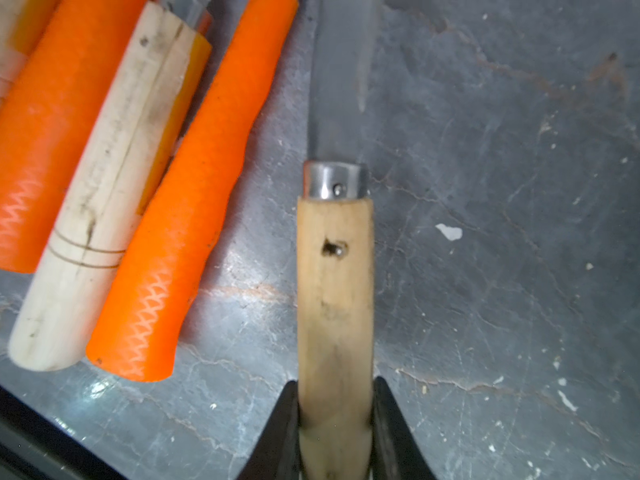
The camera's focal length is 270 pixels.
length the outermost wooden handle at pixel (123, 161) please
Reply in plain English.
Roughly 12.5 cm at its longest.
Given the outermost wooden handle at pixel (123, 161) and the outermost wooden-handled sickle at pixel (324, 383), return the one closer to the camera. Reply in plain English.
Looks like the outermost wooden-handled sickle.
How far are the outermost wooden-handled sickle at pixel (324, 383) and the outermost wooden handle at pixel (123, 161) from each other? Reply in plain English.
Estimated: 9.2 cm.
